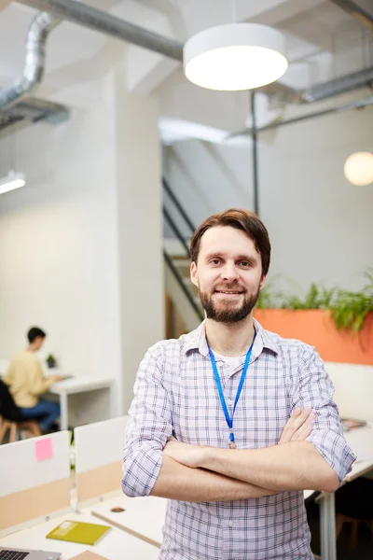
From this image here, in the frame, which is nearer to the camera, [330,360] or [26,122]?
[330,360]

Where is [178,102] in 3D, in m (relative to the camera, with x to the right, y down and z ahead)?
(-0.09, -2.02, 5.89)

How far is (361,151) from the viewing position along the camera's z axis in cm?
573

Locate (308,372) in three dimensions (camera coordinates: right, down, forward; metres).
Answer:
(0.35, 0.26, 1.47)

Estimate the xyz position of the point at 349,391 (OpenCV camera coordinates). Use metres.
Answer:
(1.27, 0.87, 4.04)

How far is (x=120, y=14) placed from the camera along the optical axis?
15.1 feet

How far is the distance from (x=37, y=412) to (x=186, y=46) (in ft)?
12.0

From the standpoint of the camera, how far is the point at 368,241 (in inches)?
225

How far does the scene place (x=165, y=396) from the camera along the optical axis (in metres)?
1.45

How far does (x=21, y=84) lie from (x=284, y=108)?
3.37 metres

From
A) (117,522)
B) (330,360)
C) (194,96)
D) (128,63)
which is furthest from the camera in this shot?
(194,96)

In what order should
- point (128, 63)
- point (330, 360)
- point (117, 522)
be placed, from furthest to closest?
1. point (128, 63)
2. point (330, 360)
3. point (117, 522)

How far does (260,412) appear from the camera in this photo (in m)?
1.41

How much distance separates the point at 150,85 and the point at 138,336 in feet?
8.20

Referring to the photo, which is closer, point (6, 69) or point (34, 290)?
point (6, 69)

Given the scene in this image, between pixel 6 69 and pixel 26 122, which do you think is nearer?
pixel 6 69

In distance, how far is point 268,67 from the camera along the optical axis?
2.56 m

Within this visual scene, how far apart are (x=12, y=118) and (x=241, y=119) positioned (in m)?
2.84

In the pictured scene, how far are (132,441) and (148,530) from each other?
2.93 feet

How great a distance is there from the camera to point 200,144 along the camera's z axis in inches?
307

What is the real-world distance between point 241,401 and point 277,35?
66.2 inches

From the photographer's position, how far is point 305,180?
6355 millimetres

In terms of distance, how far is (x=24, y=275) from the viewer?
258 inches
